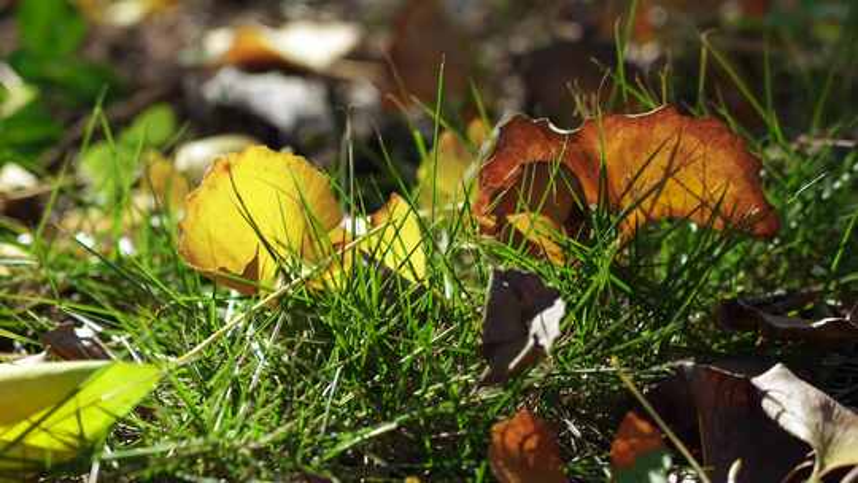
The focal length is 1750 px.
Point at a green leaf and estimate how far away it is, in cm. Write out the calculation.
Location: (65, 77)
Endpoints: (10, 62), (118, 89)
Size in pixels = sqrt((118 - 10)^2 + (89 - 62)^2) = 111 px
True size ≈ 4.9 cm
Depth = focal length * true size / size in pixels = 1750 * 4.9 / 111 = 77.3 cm
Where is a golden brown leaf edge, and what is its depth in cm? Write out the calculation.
Location: (629, 173)
Endpoints: (480, 170), (757, 177)
Size in pixels = sqrt((757 - 480)^2 + (177 - 170)^2) = 277 px
True size ≈ 7.2 cm
Depth = focal length * true size / size in pixels = 1750 * 7.2 / 277 = 45.5 cm
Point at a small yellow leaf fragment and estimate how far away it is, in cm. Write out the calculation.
Location: (256, 216)
Endpoints: (180, 251), (329, 183)
Size in pixels = sqrt((329 - 180)^2 + (251 - 183)^2) = 164 px
True size ≈ 4.3 cm
Depth = focal length * true size / size in pixels = 1750 * 4.3 / 164 = 45.9 cm
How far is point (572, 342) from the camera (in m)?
0.440
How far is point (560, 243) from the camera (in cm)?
45.4
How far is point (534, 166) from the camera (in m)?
0.453
